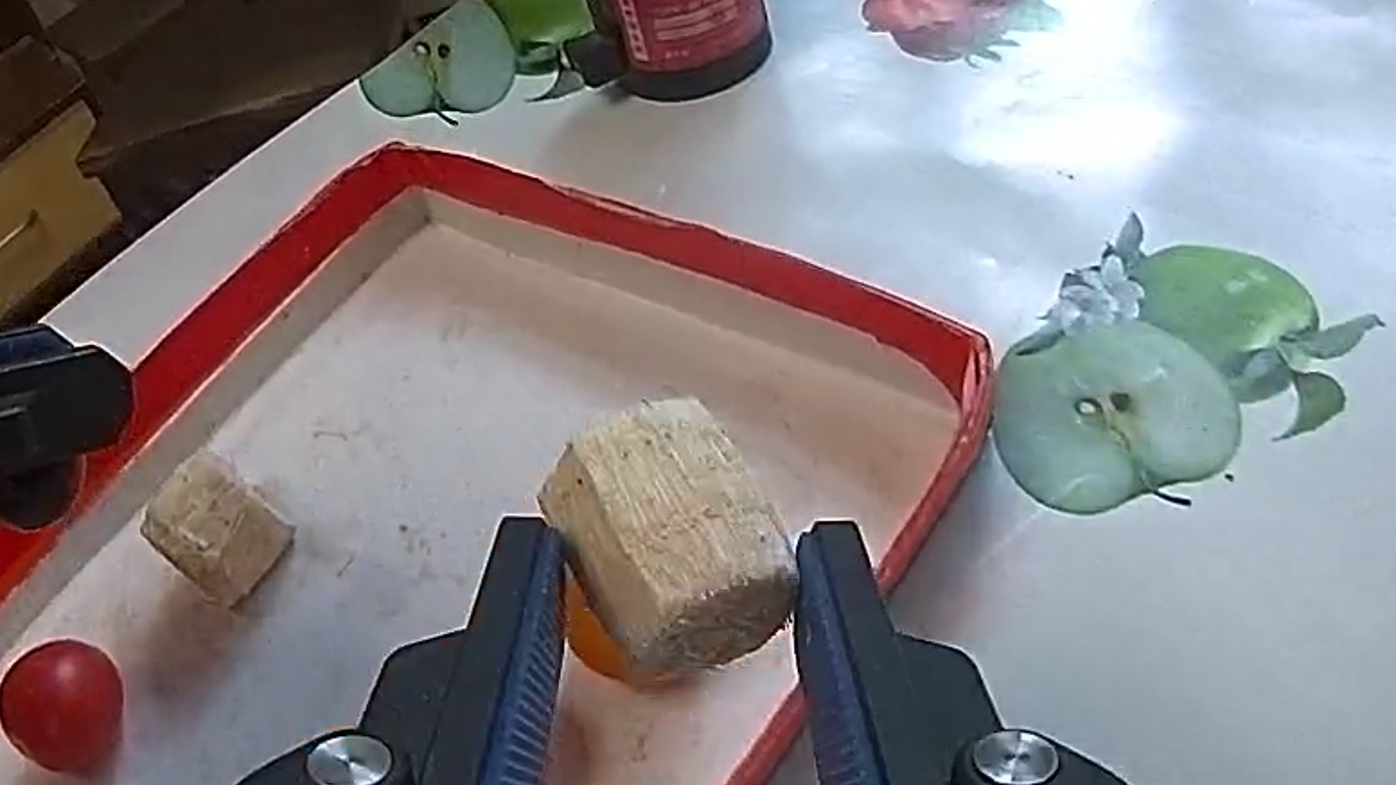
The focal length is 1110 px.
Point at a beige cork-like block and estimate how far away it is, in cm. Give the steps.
Position in the image: (656, 502)
Edges: (610, 417), (733, 659)
Apparent span = sqrt((733 - 610)**2 + (659 - 417)**2) = 271 px
Actual span ~ 3.2 cm
Distance from the camera = focal length * actual span / apparent span = 1110 * 3.2 / 271 = 13.1 cm
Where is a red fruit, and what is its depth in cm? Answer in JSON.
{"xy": [58, 705], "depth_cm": 21.4}
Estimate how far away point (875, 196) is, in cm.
31.1
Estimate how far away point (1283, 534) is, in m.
0.20
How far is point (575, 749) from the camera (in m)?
0.21
